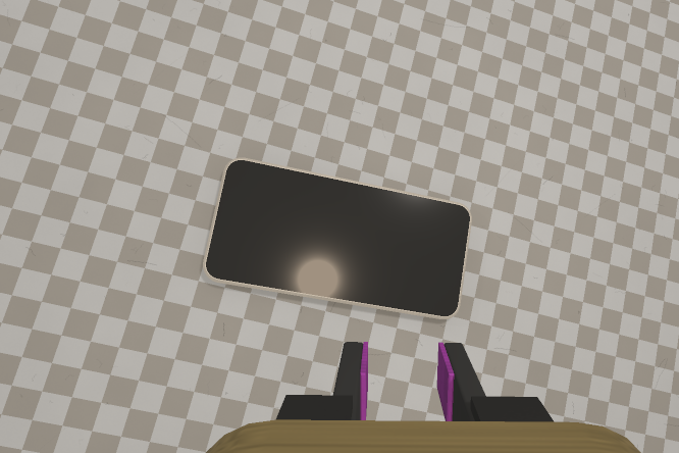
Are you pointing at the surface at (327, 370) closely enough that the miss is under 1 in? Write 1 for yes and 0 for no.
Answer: 0
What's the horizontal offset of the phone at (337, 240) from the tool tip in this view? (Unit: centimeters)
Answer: Seen from the wrist camera, the phone at (337, 240) is offset from the fingertips by 3.3 cm left.
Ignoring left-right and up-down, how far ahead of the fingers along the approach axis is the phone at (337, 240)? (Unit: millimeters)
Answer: Along the tool axis, the phone at (337, 240) sits beyond the tool tip by 106 mm.
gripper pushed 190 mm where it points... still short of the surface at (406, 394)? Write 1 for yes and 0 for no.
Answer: 0
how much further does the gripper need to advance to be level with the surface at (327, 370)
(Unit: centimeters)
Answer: Along the tool axis, the surface at (327, 370) sits beyond the tool tip by 9.0 cm.
